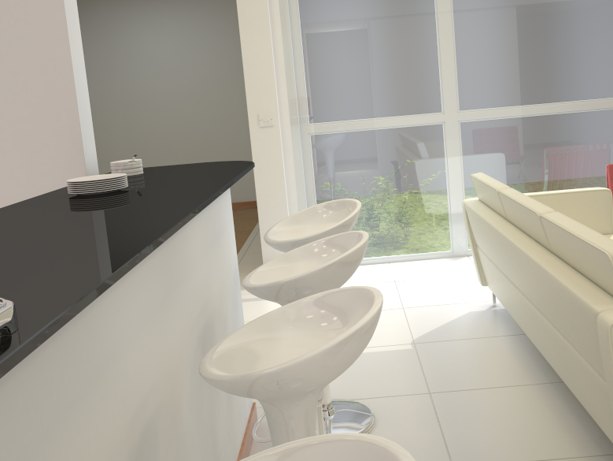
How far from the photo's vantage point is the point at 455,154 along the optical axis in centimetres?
595

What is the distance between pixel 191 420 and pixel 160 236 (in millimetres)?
819

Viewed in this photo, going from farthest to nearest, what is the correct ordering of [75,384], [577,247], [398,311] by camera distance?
[398,311], [577,247], [75,384]

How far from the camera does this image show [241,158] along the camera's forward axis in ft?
33.2

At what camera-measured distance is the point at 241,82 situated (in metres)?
9.90

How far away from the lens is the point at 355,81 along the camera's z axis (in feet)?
19.3

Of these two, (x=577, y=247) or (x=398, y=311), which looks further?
(x=398, y=311)

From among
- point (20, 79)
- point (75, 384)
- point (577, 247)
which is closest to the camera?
point (75, 384)

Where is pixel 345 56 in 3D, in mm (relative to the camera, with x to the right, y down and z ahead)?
(334, -1480, 5845)

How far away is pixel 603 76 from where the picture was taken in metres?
5.78

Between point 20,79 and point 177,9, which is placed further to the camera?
point 177,9

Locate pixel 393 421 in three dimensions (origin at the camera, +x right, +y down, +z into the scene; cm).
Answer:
(40, 87, 322)

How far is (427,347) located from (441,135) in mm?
2431

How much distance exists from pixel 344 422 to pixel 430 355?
955mm

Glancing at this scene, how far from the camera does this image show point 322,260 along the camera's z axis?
2.52m

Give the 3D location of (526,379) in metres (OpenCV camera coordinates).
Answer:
(1.10, 0.75, 3.50)

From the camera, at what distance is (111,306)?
4.99 ft

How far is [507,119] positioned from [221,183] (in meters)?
4.02

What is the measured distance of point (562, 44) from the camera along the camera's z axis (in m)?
5.75

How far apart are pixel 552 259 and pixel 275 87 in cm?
345

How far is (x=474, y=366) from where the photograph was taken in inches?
147

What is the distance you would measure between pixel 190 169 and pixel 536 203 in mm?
1581

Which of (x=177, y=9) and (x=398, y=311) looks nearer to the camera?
(x=398, y=311)
